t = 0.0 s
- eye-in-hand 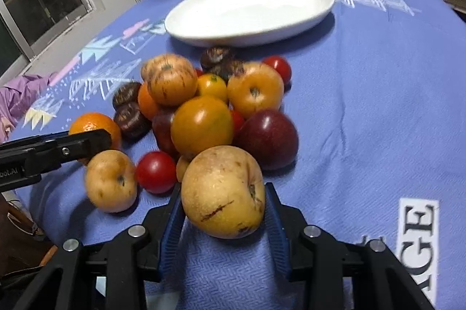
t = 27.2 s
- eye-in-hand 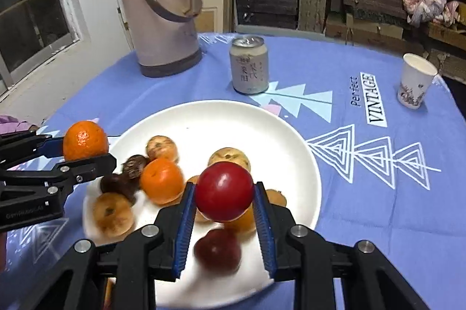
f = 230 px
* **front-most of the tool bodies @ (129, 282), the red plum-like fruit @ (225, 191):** The tool bodies
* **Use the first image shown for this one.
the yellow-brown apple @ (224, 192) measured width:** 4.1 cm
